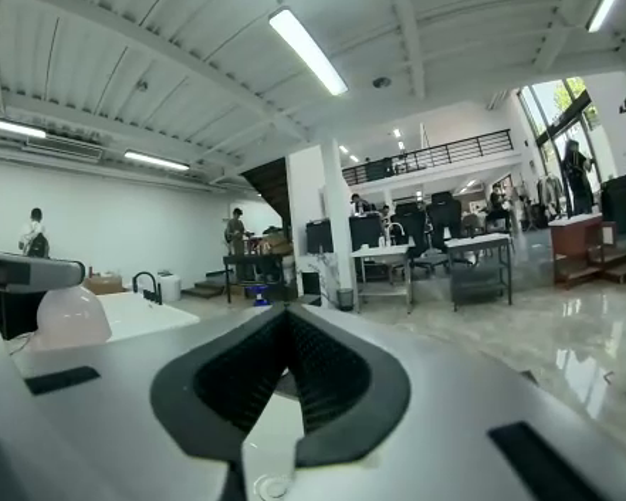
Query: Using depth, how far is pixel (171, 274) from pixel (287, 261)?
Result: 2.60m
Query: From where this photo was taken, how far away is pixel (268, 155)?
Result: 3.71m
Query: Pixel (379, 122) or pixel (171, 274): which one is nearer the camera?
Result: Pixel (379, 122)
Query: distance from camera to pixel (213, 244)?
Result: 5.24m
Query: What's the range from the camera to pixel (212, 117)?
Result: 2.48m
